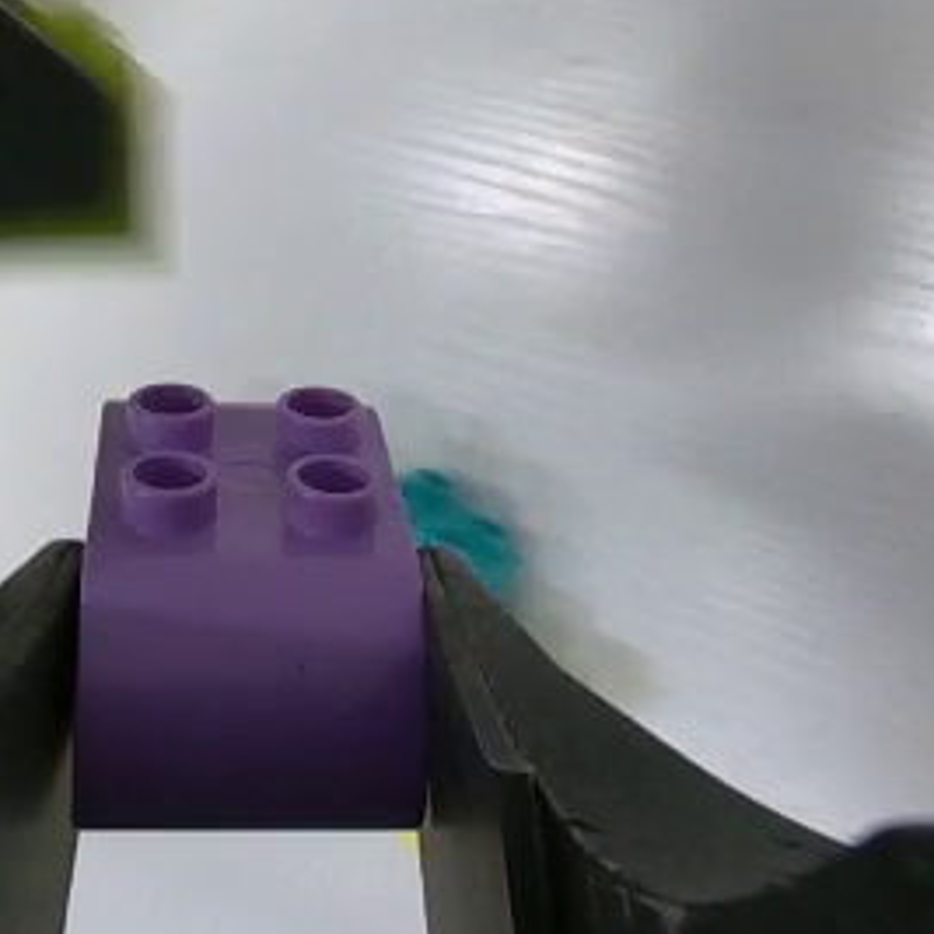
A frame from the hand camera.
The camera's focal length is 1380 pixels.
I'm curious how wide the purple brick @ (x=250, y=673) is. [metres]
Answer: around 0.031 metres
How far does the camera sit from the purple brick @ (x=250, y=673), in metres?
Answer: around 0.121 metres
